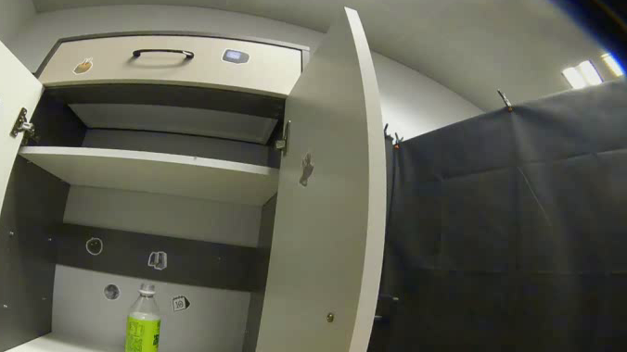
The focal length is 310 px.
- Which one is closer to the lens, pixel <128, 55> or pixel <316, 225>, in this image?
- Pixel <316, 225> is closer.
- Does pixel <430, 198> lie beyond 180 cm of the camera?
- no
- Pixel <232, 207> and pixel <128, 55>: distance, in centimeters?
- Somewhere around 50.2 cm.
- Which lies at the greater depth: pixel <198, 86> or pixel <262, 151>?
- Looks like pixel <262, 151>.
